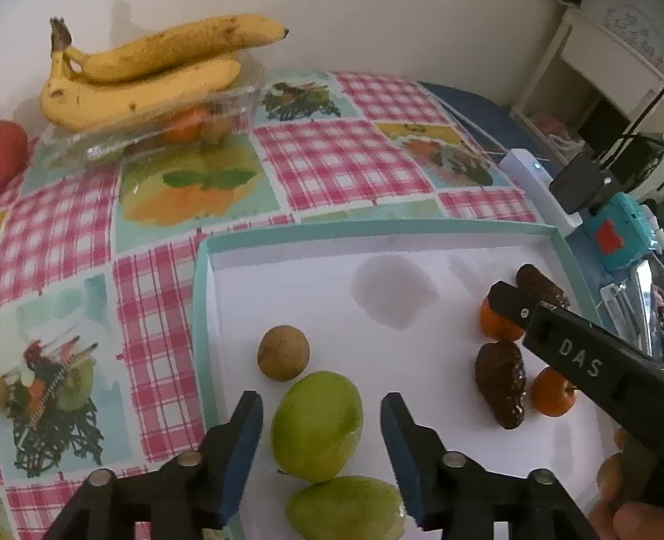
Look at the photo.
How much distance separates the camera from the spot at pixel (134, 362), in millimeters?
~146 millimeters
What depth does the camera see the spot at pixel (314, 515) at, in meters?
~0.101 meters
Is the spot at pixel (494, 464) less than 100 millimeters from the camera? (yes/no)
no
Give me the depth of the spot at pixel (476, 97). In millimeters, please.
~461 millimeters
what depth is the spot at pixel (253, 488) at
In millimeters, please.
~124 millimeters
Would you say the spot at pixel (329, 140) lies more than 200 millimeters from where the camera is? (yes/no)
yes
